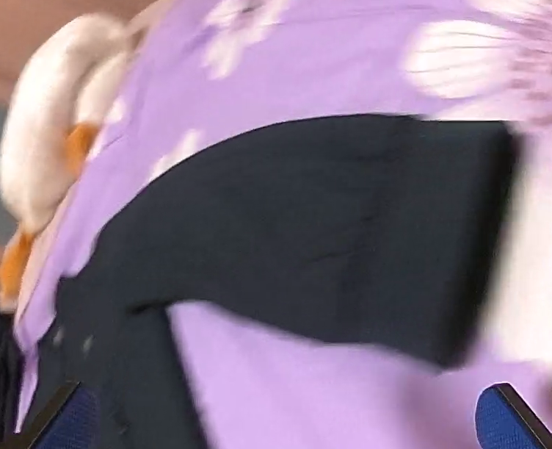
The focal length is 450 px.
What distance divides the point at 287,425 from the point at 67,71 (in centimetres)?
76.6

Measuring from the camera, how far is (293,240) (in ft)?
0.890

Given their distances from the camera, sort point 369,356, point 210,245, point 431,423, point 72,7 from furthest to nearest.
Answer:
point 72,7 > point 210,245 > point 369,356 > point 431,423

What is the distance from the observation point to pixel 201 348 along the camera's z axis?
0.347 meters

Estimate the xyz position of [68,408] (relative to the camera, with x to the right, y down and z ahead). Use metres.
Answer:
(-0.049, 0.042, 0.092)

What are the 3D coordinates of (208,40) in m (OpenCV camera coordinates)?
(-0.103, -0.279, 0.644)

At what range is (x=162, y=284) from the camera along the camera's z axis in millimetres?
403

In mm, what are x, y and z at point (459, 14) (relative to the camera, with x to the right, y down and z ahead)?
(117, -138, 255)

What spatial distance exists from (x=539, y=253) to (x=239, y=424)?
0.212m

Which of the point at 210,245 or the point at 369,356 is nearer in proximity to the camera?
the point at 369,356

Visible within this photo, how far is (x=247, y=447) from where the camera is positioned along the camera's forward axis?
10.35 inches

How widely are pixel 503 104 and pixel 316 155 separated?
0.399 feet

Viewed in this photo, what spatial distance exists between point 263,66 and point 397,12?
184 mm

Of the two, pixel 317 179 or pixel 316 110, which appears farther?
pixel 316 110

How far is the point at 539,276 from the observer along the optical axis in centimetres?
16.5

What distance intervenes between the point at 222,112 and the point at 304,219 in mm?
274

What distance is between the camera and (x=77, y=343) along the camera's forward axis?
61.6 centimetres

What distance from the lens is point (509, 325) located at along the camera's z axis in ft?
0.549

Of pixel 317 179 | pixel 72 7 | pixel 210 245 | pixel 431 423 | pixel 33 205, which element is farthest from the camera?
pixel 72 7

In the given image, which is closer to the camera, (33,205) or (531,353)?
(531,353)

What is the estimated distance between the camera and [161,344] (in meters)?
0.394

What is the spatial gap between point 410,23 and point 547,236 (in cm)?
19.1

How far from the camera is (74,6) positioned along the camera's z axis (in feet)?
3.997
